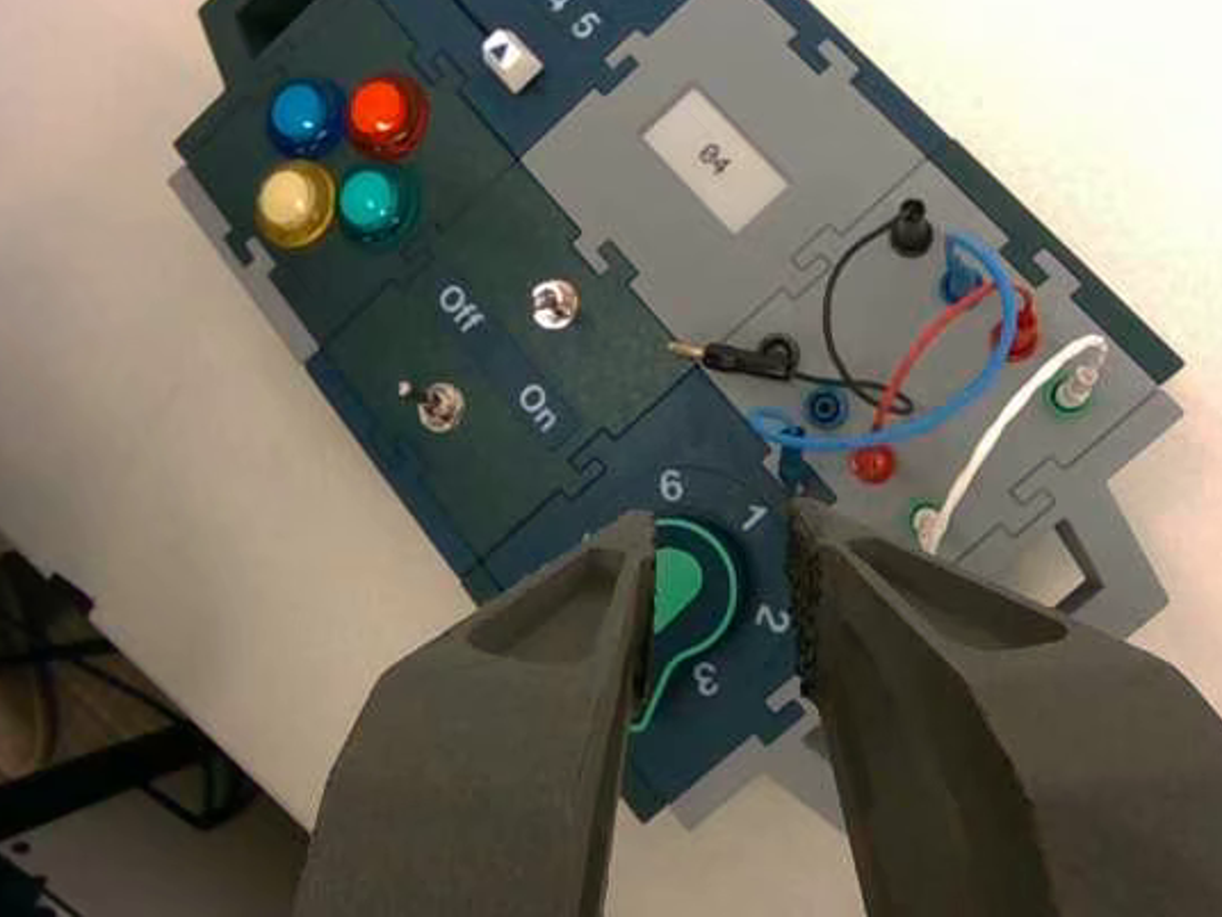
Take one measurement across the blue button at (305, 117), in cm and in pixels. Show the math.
Actual size ≈ 2.8 cm
Edges: (305, 80), (305, 156)
Apparent size = 156 − 80 = 76 px
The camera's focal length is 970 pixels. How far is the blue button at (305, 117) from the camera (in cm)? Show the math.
Distance = focal length × actual size / apparent size = 970 × 2.8 / 76 = 35.7 cm
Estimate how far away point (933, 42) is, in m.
0.401
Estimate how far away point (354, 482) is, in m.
0.439
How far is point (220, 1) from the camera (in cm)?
38.5
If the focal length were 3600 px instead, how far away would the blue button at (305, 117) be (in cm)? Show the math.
Distance = focal length × actual size / apparent size = 3600 × 2.8 / 76 = 132.6 cm
